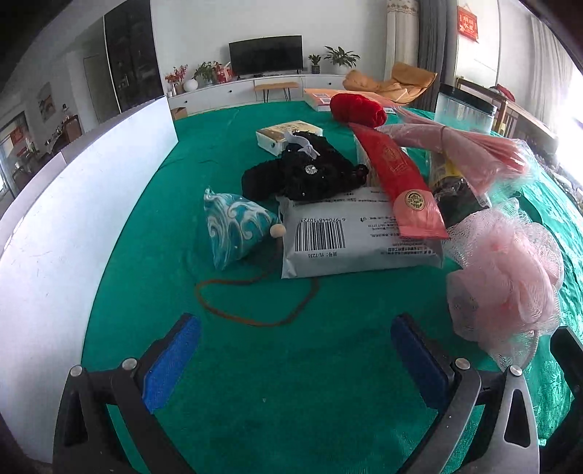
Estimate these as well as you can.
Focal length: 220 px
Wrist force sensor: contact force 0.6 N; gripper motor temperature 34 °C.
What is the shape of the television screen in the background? Rectangular
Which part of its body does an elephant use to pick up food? Its trunk
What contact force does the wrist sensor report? 0.6 N
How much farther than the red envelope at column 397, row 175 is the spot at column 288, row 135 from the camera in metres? The range offset of the spot at column 288, row 135 beyond the red envelope at column 397, row 175 is 0.049 m.
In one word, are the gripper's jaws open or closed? Open
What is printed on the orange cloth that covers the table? The cloth covering the table is green rather than orange, and it appears plain.
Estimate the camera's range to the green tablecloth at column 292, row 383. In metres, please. The camera's distance to the green tablecloth at column 292, row 383 comes out to 0.102 m.
